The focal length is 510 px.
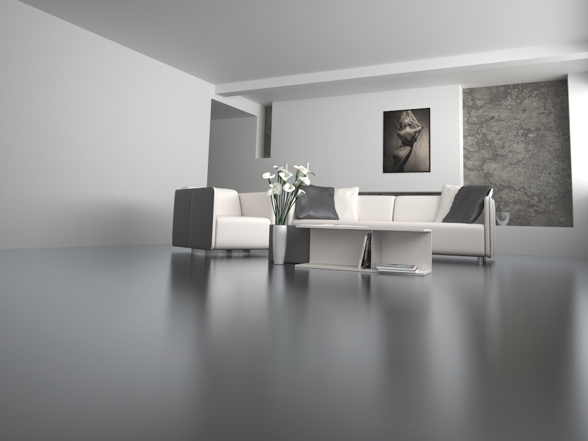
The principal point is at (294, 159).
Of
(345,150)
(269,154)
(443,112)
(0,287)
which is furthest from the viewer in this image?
(269,154)

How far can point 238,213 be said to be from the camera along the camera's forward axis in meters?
5.70

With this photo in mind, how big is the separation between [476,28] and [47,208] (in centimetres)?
501

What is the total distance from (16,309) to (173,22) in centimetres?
435

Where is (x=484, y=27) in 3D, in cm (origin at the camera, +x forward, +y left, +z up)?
(548, -207, 144)

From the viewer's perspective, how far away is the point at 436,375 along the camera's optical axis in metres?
1.12

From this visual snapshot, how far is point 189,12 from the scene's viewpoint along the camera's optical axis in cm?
533

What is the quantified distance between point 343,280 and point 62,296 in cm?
156

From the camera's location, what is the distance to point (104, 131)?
6.09 m

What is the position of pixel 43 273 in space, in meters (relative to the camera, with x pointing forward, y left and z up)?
(2.93, 1.45, -0.66)

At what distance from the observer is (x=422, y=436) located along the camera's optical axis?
2.60ft

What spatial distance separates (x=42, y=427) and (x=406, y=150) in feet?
24.5

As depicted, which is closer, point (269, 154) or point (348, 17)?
point (348, 17)

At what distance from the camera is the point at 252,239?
5.13 meters

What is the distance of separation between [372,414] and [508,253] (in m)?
6.87

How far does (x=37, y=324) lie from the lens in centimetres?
154

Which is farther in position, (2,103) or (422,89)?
(422,89)

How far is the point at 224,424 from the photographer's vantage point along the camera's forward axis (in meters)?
0.82

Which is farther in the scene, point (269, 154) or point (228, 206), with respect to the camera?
point (269, 154)

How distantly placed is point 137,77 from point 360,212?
3358mm

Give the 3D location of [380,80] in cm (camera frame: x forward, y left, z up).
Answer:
(760, -131, 119)

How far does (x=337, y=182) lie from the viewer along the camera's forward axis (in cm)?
837

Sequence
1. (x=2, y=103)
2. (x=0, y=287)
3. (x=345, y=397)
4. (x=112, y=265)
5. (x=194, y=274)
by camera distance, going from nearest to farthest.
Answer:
(x=345, y=397) < (x=0, y=287) < (x=194, y=274) < (x=112, y=265) < (x=2, y=103)
